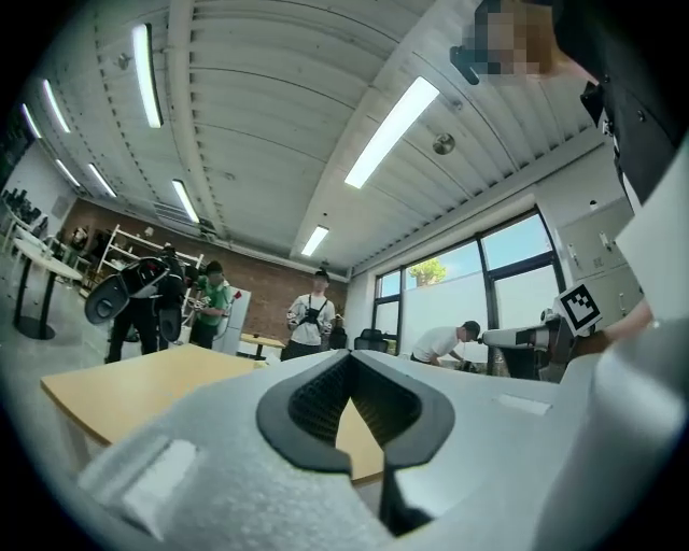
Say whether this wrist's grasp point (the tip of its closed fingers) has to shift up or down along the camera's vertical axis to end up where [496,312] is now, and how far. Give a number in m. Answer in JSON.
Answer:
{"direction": "down", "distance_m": 0.471}

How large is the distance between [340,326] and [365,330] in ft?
7.011

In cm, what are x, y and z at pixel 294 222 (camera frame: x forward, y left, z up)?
(297.7, 100.8, 91.9)

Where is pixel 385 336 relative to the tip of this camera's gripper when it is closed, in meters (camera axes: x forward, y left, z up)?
(3.172, -0.821, -1.364)

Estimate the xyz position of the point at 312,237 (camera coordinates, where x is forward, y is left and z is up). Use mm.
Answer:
(2758, 594, 569)

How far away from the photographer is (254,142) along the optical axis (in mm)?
1500

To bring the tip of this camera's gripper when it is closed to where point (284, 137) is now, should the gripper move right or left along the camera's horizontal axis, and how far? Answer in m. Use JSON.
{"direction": "left", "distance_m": 0.706}

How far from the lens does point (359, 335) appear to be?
3.683 metres

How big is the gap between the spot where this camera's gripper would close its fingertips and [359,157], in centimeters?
161.6

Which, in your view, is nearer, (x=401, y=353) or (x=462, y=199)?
(x=462, y=199)

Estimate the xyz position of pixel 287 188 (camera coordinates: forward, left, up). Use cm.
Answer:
(220.3, 87.9, 121.1)

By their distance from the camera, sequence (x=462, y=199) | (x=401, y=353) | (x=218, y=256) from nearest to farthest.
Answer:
(x=462, y=199) → (x=401, y=353) → (x=218, y=256)

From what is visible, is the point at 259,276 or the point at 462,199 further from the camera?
the point at 259,276

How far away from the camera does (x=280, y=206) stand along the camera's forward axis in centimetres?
257.3

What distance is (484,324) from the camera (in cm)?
163.7

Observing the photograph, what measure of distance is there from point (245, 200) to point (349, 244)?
2.227 metres

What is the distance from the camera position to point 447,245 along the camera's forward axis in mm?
2474

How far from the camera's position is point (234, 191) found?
7.401 ft

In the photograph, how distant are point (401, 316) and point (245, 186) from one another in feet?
11.745

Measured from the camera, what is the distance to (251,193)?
231.0cm

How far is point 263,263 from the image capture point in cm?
392.0

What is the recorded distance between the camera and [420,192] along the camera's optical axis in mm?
1976

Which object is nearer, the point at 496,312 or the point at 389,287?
the point at 496,312

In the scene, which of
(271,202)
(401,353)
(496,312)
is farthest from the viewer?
(401,353)

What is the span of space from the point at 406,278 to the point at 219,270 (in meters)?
3.212

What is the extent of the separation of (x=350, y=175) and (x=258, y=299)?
3494 millimetres

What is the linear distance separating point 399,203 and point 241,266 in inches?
149.28
